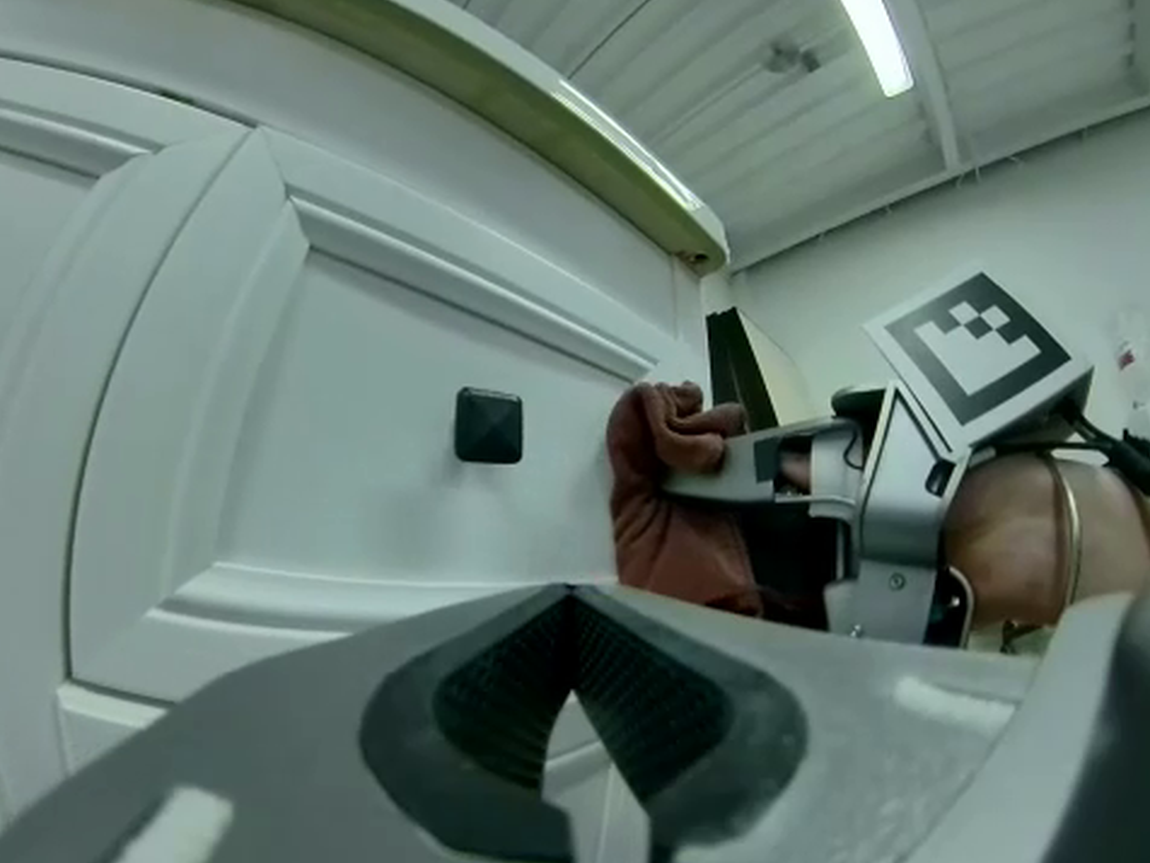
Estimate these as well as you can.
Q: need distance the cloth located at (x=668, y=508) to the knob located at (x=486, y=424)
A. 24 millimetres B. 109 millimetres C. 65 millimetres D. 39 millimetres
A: B.
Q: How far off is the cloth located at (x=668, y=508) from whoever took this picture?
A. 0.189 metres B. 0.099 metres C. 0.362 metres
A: A.
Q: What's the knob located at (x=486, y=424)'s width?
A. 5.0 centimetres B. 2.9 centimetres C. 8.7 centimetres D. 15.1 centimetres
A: B.
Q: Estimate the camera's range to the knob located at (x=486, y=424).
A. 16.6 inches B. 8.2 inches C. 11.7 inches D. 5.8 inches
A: D.
